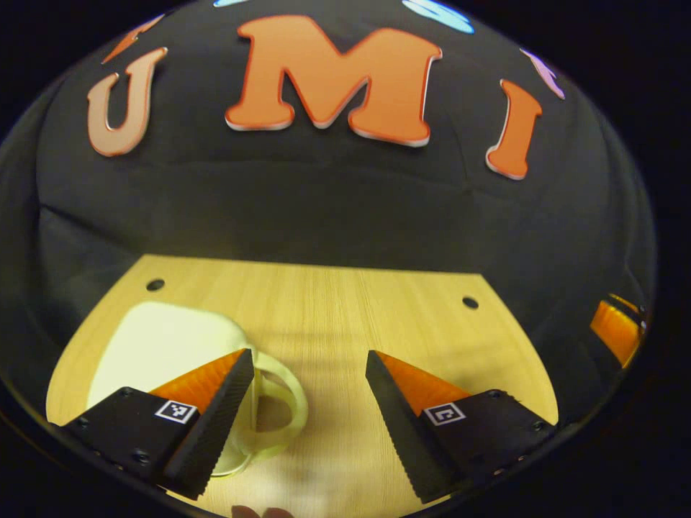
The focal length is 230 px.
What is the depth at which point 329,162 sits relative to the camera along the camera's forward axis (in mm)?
321

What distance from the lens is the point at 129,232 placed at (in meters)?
0.358

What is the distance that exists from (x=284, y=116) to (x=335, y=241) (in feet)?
0.915

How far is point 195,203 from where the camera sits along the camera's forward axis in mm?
342

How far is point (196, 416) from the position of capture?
0.052 m

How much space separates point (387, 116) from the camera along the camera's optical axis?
26.9cm

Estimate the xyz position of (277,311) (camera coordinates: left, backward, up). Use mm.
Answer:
(116, -376, -105)

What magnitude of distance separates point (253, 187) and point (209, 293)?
0.846 feet

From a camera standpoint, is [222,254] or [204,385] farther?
[222,254]

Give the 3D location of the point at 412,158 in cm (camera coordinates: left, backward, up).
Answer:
(-11.1, -32.6, 18.0)

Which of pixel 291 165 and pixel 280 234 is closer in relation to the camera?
pixel 291 165

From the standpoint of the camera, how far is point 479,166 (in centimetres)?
33.8

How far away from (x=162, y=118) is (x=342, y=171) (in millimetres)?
313

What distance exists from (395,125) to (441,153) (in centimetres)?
9.5

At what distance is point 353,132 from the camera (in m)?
0.288

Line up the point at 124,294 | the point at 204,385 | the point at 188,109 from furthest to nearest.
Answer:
the point at 124,294 > the point at 188,109 > the point at 204,385

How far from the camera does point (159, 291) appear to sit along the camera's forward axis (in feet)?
1.293

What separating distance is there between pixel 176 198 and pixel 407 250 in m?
0.482

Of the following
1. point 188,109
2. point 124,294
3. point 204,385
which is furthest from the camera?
point 124,294

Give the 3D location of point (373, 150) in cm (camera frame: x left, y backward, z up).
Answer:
(-4.7, -31.2, 18.5)

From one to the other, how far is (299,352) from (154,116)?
0.483m

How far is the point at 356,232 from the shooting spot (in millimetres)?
440
